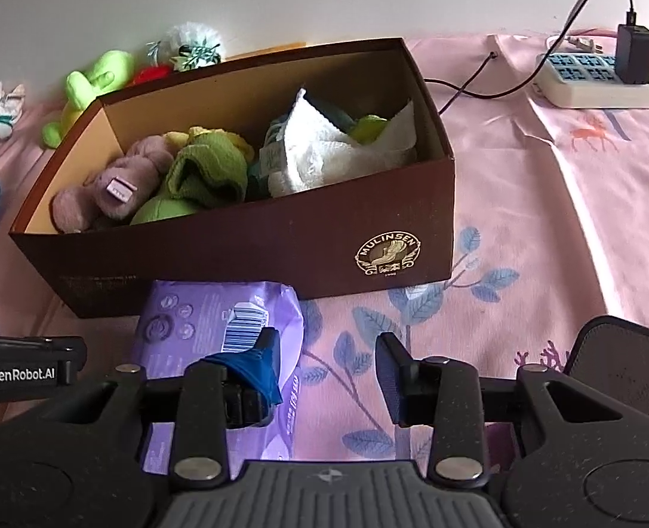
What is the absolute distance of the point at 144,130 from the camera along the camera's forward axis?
0.435 meters

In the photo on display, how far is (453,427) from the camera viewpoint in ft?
0.225

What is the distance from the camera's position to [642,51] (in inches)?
14.34

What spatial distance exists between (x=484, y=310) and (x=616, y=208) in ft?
0.562

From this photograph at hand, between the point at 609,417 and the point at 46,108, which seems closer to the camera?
the point at 609,417

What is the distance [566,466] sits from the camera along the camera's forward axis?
5.5cm

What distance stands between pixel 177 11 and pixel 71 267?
1.615 ft

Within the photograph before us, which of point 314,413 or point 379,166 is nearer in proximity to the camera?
point 314,413

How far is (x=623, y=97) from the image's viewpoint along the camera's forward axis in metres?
0.413

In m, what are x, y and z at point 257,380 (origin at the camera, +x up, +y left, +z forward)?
(-0.027, 0.015, 0.101)

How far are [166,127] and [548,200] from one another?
0.385m

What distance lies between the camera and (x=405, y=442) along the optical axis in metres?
0.251

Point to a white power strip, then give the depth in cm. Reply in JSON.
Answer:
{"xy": [601, 84], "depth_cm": 41.3}

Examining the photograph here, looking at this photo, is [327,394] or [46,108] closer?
[327,394]

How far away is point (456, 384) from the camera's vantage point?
8.4cm

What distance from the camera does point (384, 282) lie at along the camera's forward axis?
316 mm

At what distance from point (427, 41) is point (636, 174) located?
379 millimetres

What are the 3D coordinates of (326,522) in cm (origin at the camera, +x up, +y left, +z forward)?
(-3.2, 0.0, 4.9)
